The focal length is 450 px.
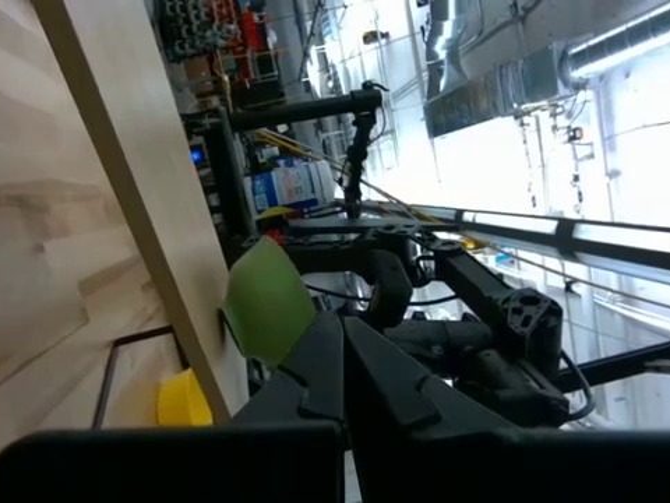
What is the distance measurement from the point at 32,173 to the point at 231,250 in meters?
0.355

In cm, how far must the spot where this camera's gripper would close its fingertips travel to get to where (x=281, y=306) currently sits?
21.2

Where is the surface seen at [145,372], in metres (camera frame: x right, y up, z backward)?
(-0.242, -0.154, -0.559)

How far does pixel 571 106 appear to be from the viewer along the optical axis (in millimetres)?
2501

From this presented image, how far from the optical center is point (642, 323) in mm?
2360

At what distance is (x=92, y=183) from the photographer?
51.4 centimetres

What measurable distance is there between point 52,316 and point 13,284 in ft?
0.175

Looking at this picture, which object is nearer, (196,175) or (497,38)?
(196,175)

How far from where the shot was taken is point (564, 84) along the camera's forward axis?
7.808ft

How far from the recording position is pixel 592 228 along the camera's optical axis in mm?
2332

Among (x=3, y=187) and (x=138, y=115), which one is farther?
(x=3, y=187)

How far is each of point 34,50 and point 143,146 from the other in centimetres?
31.3

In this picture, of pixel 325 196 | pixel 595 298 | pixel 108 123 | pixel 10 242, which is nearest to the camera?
pixel 108 123

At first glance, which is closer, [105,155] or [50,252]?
[105,155]

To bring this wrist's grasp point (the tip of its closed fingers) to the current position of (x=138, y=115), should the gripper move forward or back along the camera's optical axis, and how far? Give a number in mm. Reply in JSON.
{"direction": "forward", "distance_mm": 134}

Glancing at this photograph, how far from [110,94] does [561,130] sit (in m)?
2.774

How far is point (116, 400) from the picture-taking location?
456 millimetres

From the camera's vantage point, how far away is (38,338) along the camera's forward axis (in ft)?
1.127

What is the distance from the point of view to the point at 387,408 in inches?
2.64

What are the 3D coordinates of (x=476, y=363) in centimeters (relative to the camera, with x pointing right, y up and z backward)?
(12.1, -9.7, -39.6)

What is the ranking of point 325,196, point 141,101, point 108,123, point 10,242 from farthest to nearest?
point 325,196, point 10,242, point 141,101, point 108,123

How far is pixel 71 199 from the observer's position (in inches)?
17.87

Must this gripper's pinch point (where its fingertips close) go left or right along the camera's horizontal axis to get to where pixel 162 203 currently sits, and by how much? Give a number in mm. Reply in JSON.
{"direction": "left", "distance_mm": 101}

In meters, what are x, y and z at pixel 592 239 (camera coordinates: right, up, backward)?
(1.261, 0.057, -2.301)

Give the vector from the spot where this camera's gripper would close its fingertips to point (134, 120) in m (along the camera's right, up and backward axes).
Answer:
(-0.110, 0.090, -0.125)

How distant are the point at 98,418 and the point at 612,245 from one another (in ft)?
7.803

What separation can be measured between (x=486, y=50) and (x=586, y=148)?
3.018 feet
